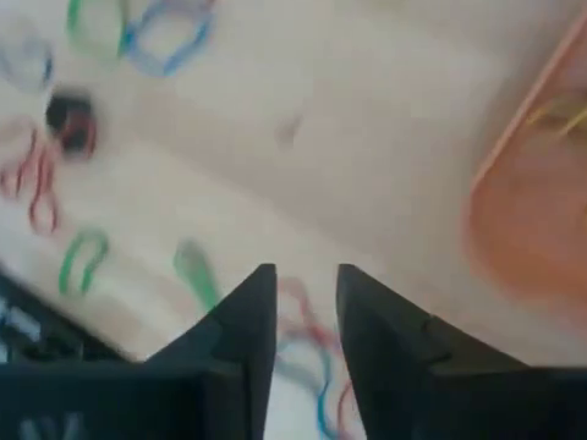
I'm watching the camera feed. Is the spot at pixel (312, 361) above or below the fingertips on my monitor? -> below
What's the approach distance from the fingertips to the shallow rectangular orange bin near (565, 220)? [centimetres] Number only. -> 11.1
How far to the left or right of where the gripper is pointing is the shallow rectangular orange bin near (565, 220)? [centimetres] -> right by 15.3
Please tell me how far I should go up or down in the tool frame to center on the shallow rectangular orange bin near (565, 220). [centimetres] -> down by 2.4
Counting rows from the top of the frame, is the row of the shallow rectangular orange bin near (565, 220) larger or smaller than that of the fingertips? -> smaller
